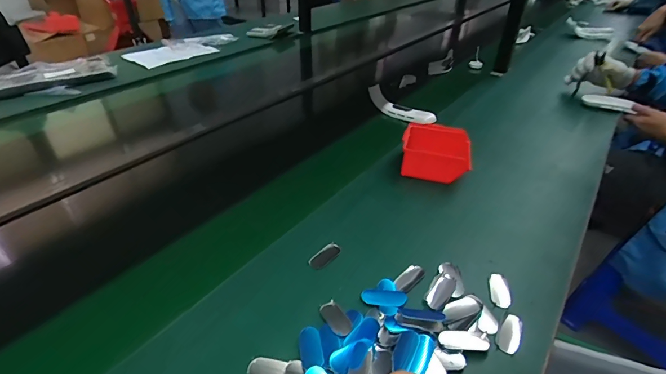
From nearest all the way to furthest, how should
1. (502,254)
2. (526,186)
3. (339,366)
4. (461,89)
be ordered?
1. (339,366)
2. (502,254)
3. (526,186)
4. (461,89)

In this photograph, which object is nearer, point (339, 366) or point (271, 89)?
point (339, 366)

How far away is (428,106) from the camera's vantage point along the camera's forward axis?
4.474 feet

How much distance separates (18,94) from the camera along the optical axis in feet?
3.34

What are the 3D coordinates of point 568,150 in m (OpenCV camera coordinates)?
(0.639, -0.100, 1.005)

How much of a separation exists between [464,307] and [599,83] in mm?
917

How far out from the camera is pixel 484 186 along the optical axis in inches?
26.31

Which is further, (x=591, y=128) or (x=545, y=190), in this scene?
(x=591, y=128)

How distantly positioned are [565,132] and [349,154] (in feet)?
1.92

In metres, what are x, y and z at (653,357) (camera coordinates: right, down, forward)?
(0.947, 0.504, 1.093)

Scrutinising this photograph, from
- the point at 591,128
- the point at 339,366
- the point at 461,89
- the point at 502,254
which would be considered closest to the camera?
the point at 339,366

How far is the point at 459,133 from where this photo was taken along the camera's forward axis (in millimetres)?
742

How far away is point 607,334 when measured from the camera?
3.825 ft

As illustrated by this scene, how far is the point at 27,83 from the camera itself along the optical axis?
102.7cm

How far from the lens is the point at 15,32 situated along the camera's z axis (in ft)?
4.03

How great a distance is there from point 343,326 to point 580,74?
3.341 feet

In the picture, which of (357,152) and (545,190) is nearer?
(545,190)

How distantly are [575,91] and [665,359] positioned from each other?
2.700ft

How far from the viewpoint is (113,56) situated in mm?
1248

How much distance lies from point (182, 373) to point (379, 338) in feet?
0.74

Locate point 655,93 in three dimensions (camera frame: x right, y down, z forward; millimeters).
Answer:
(886, -258, 1018)

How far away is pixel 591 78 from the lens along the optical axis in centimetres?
102.8

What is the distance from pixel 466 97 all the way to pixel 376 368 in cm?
102.2
